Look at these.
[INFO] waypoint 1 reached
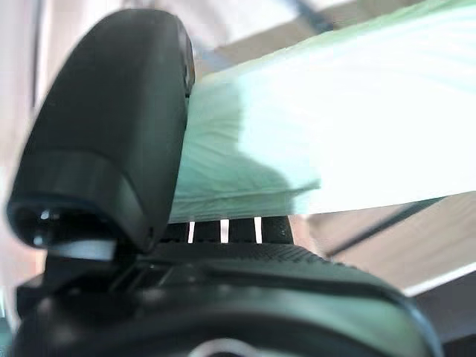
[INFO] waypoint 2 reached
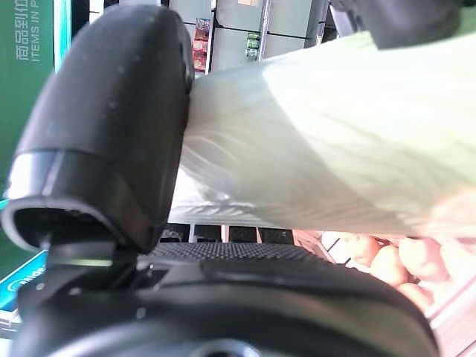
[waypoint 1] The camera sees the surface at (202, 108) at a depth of 92 mm.
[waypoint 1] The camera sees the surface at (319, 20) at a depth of 180 mm.
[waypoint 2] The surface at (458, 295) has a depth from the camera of 244 mm.
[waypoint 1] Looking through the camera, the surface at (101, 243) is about 55 mm away.
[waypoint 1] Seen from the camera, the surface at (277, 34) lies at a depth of 191 mm.
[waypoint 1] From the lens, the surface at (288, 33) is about 189 mm away.
